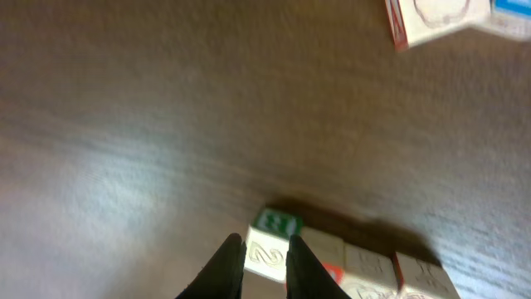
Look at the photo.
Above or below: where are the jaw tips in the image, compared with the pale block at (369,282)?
above
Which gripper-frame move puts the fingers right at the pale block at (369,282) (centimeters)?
6.0 centimetres to the right, 6.0 centimetres down and 3.4 centimetres forward
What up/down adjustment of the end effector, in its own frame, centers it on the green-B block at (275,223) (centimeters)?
4.5 centimetres down
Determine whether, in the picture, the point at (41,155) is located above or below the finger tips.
above
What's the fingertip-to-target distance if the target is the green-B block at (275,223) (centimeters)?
8.1 centimetres
